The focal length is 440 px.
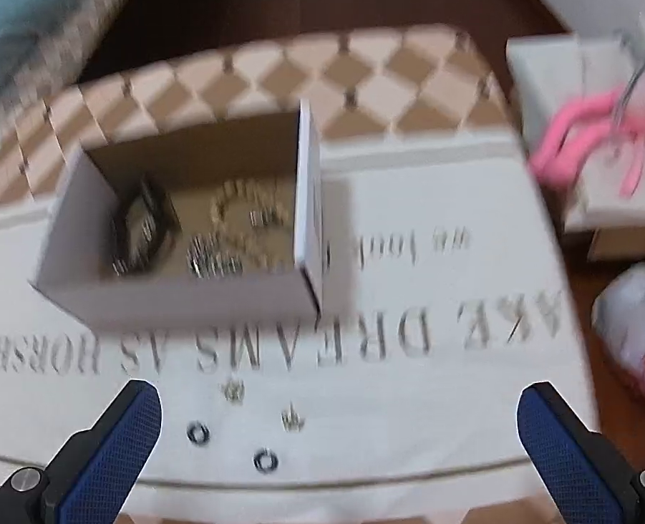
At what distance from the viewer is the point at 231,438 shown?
0.247m

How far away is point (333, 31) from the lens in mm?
1181

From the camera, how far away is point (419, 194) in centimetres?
31.2

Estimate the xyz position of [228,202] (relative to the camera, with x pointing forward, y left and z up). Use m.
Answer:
(0.328, 0.072, 0.045)

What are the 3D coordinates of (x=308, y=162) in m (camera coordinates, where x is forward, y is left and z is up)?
(0.251, 0.008, 0.058)

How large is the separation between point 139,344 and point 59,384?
0.076 m

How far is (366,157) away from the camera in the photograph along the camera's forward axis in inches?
13.16

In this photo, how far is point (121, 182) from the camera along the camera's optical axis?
0.325 m

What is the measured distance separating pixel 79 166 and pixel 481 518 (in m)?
0.354

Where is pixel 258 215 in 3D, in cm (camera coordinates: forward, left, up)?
(31.8, 4.6, 3.3)

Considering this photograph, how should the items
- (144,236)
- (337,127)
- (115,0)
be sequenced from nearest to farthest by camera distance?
(144,236) < (337,127) < (115,0)

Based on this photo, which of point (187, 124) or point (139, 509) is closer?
point (139, 509)

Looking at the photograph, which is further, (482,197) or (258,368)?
(482,197)

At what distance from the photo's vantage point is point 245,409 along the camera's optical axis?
0.255m

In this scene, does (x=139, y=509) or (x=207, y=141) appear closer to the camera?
(x=139, y=509)

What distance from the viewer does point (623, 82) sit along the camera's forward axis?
2.140ft

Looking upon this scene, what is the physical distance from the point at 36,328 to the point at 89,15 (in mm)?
622

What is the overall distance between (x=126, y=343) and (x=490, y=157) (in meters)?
0.303

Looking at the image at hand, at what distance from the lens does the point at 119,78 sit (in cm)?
44.5

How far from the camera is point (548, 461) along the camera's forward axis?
3.39 inches

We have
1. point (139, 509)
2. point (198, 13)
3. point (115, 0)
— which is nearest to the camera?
point (139, 509)

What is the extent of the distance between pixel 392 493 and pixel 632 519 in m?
0.187

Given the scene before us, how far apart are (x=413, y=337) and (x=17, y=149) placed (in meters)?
0.483
